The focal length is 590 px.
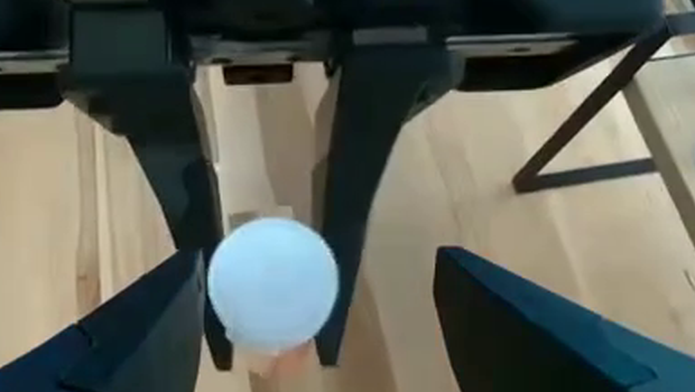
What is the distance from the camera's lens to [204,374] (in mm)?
355

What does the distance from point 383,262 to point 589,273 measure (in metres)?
0.138

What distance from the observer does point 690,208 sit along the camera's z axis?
278 mm

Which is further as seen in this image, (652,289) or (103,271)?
(652,289)

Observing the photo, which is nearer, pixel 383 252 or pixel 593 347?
pixel 593 347

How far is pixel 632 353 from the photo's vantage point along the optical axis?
0.071 metres

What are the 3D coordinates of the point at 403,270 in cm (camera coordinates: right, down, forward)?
(3.6, 4.9, 39.9)

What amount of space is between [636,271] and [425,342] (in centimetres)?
15.5

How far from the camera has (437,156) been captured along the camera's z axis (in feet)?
1.424

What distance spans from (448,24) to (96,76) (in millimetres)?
83

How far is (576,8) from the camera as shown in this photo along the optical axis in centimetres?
14.0

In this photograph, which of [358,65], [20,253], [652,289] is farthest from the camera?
[652,289]

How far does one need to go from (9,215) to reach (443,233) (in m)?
0.296

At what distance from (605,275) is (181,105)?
1.193 ft

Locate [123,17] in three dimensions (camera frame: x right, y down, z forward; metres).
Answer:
(-0.049, -0.039, 0.122)

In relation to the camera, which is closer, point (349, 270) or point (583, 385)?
point (583, 385)

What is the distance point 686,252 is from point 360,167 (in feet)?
1.209

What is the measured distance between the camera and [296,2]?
0.445 feet

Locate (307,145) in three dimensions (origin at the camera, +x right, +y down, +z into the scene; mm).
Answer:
(-30, -37, 423)

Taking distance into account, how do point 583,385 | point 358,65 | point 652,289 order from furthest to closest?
point 652,289
point 358,65
point 583,385

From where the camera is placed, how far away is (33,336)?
0.347m

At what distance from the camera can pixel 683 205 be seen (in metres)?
0.280

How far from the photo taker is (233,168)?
40.9 cm
